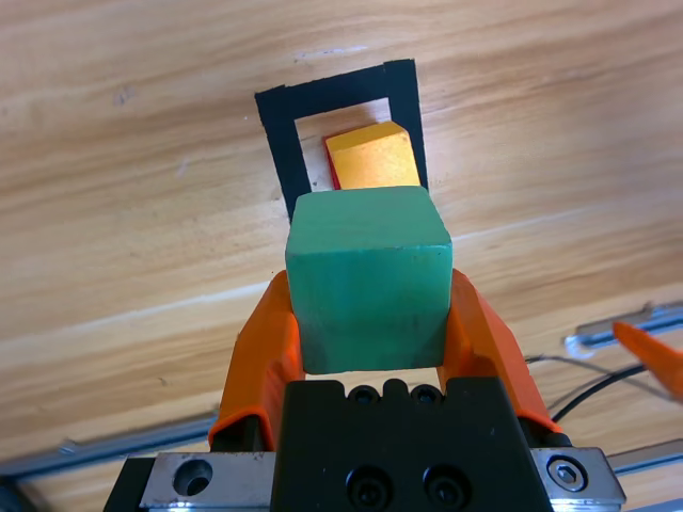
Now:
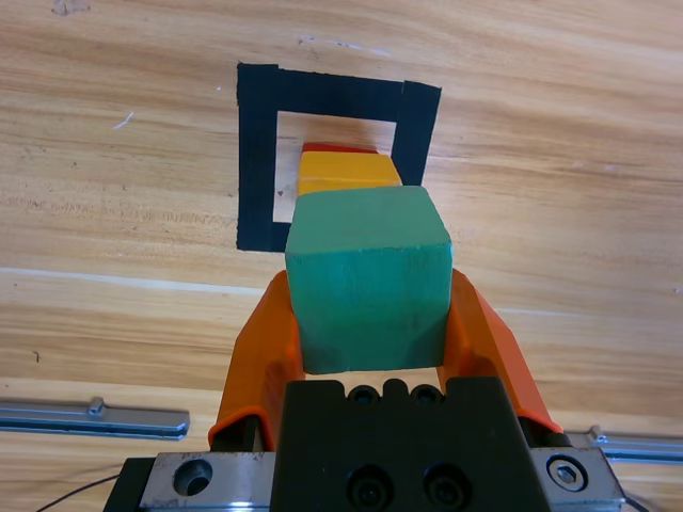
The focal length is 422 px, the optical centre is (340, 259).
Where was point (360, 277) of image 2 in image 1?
moved
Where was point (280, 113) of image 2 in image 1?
[296, 121]
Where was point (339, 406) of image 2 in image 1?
on the gripper
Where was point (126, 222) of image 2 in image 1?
[204, 247]
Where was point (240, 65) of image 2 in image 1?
[256, 95]
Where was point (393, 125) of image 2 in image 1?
[386, 100]
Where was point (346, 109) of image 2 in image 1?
[346, 100]
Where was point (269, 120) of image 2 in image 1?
[289, 129]
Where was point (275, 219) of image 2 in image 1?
hidden
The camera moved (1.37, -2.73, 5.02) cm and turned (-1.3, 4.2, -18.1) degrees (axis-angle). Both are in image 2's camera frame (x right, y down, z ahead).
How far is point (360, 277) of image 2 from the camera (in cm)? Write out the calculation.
Same point in image 1: it moved, so can't triangulate
Depth ≈ 10.7 cm
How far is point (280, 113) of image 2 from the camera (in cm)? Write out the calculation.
Same point in image 1: (296, 121)
Lens distortion: small
Corrected for the turn = (296, 121) rotated by (1.3, -4.2, 18.1) degrees = (312, 98)
Parallax in x = 312 − 280 = 32 px
Pixels from centre = 312 − 340 = -28 px
Depth = (focal length × move right − pixels from centre × move ahead) / parallax = (422 × 1.37 − (-28) × 5.02) / 32 = (578.14 − (-140.56)) / 32 = 718.7 / 32 = 22.5 cm
